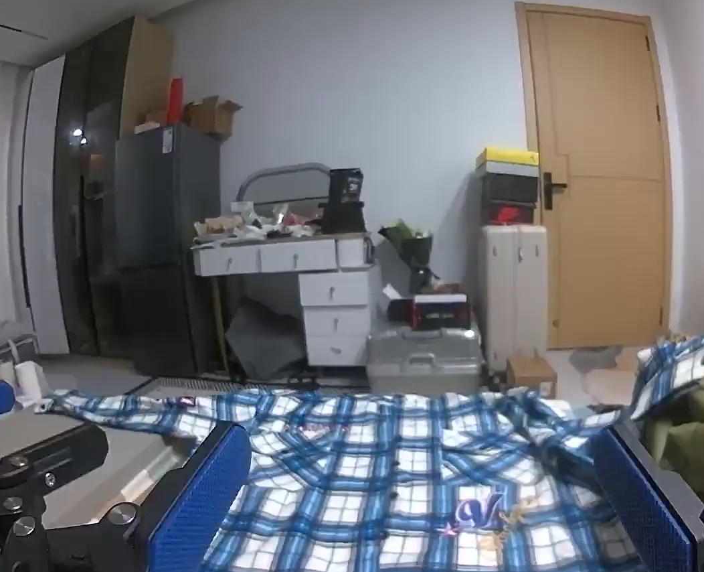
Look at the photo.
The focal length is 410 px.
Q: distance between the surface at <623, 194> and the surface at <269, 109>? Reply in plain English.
They're about 2.01 metres apart.

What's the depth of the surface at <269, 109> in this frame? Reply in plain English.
About 2.21 metres.

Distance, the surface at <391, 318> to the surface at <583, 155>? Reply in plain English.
Around 1.30 metres.

